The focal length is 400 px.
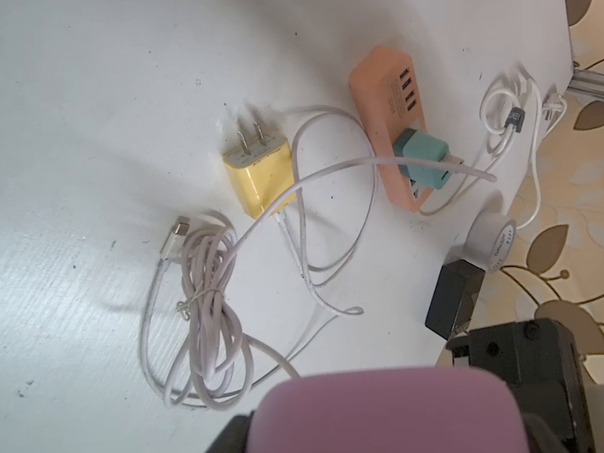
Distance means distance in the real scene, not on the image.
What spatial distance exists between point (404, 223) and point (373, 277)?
7.1cm

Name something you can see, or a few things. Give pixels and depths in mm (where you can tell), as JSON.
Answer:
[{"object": "teal charger", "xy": [426, 147], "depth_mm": 325}, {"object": "orange power strip", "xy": [384, 112], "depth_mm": 322}, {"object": "bundled cable", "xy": [204, 301]}, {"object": "yellow charger", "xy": [259, 176], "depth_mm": 274}]

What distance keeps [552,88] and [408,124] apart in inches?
18.38

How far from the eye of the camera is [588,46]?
0.638m

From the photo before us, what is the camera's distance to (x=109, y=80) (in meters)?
0.226

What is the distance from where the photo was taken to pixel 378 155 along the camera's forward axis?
37.2 cm

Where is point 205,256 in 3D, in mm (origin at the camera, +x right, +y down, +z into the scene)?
(-63, 19, 302)

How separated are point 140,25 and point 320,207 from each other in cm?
18.7

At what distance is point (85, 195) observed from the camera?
24.2 centimetres

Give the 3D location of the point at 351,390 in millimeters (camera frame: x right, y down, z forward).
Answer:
(11, 31, 81)

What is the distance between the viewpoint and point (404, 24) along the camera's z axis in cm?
34.2

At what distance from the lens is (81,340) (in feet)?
0.895

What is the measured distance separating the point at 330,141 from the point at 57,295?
20.4cm

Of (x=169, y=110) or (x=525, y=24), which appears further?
(x=525, y=24)

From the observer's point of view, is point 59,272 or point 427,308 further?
point 427,308

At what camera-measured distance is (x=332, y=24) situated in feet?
0.969

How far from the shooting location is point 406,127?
1.143 feet

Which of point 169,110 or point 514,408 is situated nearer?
point 514,408
